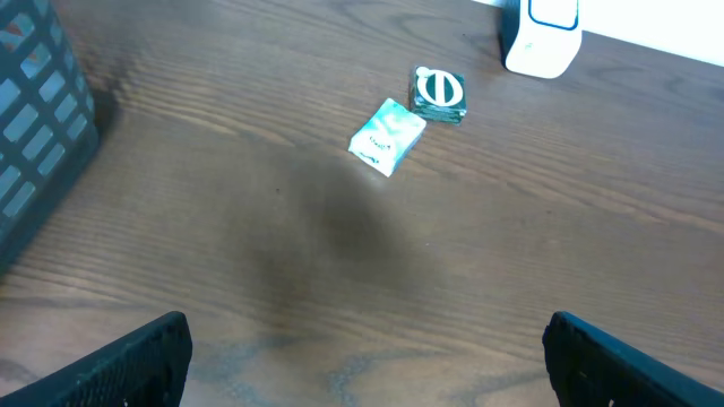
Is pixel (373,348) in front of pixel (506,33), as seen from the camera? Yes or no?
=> yes
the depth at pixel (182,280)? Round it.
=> about 30 cm
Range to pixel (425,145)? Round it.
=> about 42 cm
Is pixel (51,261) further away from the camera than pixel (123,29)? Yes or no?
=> no
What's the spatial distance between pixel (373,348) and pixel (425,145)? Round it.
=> about 23 cm
